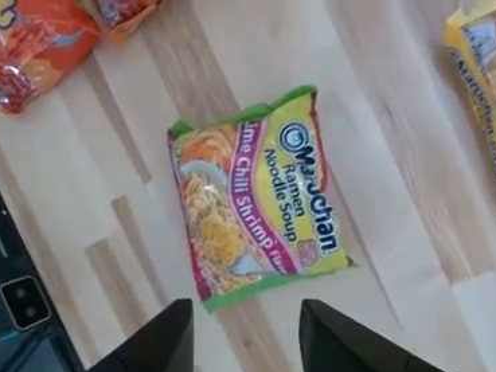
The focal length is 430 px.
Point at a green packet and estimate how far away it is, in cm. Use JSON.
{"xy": [249, 160], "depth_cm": 30.7}
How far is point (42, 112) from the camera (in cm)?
38.1
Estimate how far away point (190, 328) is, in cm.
9.1
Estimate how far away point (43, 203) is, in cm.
39.4
